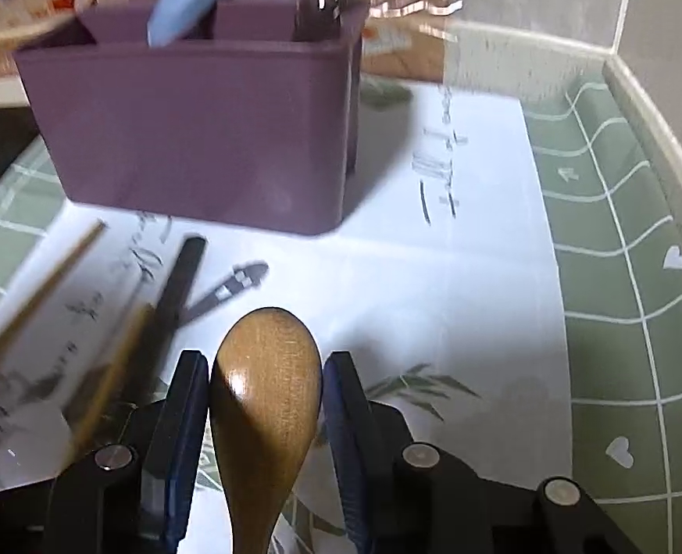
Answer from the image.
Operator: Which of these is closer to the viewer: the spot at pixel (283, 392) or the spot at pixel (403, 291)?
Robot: the spot at pixel (283, 392)
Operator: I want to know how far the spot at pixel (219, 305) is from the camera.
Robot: about 22.8 cm
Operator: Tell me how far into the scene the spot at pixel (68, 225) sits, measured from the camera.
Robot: about 26.2 cm
